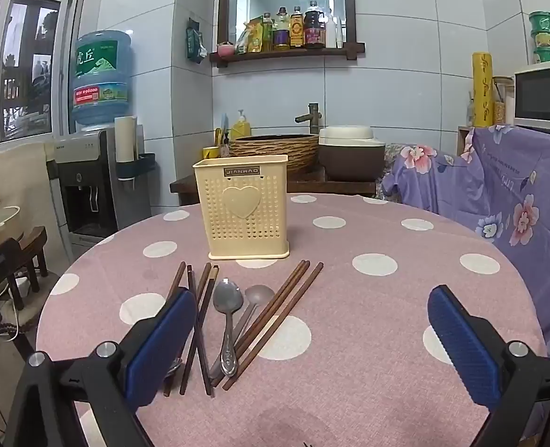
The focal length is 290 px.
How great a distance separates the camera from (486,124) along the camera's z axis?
0.958m

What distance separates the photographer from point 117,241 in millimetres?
561

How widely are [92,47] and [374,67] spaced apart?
127.6 cm

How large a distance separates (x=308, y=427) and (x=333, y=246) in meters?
0.341

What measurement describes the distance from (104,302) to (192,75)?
1166mm

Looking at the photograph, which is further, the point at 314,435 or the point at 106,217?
the point at 106,217

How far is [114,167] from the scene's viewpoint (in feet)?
3.164

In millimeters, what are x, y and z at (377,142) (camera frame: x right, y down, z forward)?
(338, -268, 889)

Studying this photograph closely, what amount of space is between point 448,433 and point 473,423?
0.079ft

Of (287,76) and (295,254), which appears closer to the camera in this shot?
(295,254)

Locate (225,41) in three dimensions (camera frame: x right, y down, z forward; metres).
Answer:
(-0.286, -0.936, 1.275)

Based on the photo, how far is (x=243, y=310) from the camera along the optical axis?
1.104 feet

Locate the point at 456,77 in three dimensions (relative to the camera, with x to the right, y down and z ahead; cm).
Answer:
(89.9, -73.3, 110.0)

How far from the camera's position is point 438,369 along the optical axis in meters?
0.212

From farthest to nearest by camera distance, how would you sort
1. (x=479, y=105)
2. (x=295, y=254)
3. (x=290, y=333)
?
(x=479, y=105), (x=295, y=254), (x=290, y=333)

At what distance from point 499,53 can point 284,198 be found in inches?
54.34

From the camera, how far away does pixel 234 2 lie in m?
1.206

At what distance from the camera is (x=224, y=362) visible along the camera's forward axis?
0.241 meters

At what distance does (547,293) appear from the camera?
441mm

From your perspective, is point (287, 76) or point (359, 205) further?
point (287, 76)

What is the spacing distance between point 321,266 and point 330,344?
0.162 metres

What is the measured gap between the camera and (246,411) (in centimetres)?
20.1

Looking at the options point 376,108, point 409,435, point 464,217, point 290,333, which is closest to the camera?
point 409,435
